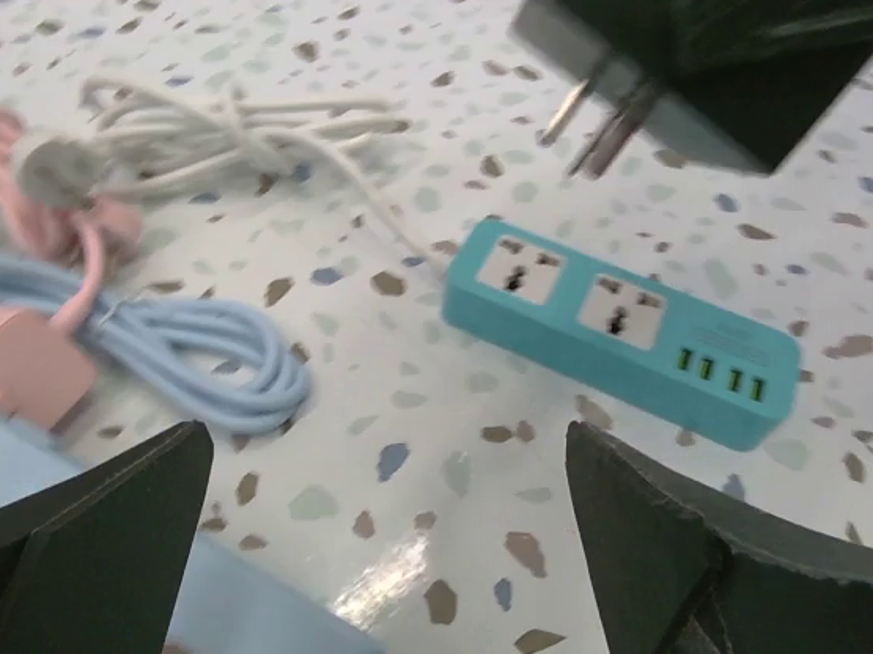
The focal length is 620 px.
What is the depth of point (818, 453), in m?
0.272
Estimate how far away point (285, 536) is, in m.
0.242
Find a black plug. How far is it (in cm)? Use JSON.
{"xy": [716, 54], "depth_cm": 10.3}
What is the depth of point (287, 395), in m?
0.261
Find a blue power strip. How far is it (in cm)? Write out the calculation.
Position in the image: (685, 360)
Opposite edges: (452, 267), (792, 404)
Span in the image = sqrt((792 - 452)**2 + (404 - 267)**2) = 367 px
True span ~ 15.6 cm
Distance from the camera = focal length * true span / span in the image = 620 * 15.6 / 367 = 26.4 cm
